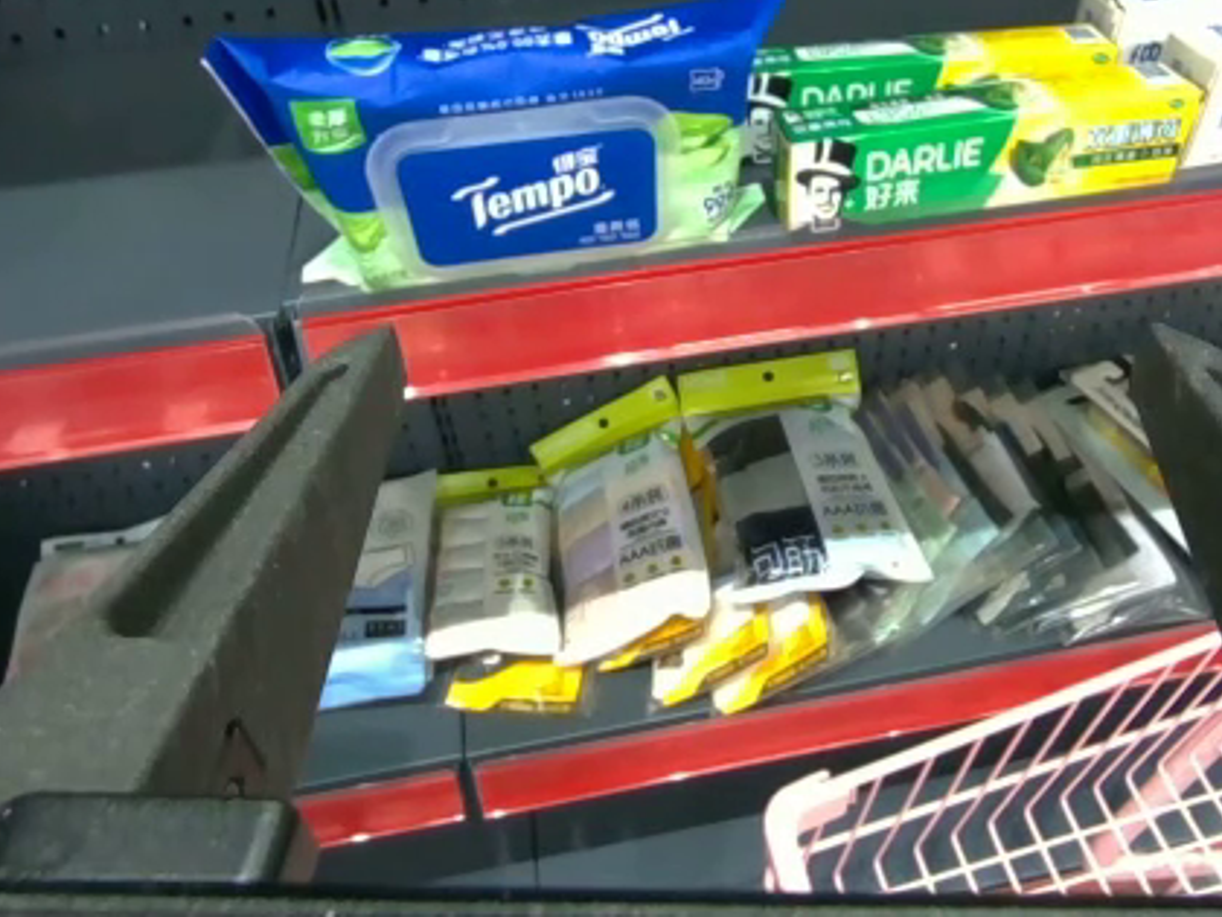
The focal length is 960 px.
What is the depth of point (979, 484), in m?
1.022
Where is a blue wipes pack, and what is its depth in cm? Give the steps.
Pixel: (501, 149)
Endpoints: (493, 30), (516, 270)
Apparent size = √((516 − 493)² + (270 − 30)²) = 241 px
Actual size ≈ 10.0 cm
Depth = focal length × actual size ÷ apparent size = 960 × 10.0 ÷ 241 = 39.8 cm
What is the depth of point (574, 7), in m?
0.626
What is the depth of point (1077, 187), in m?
0.491
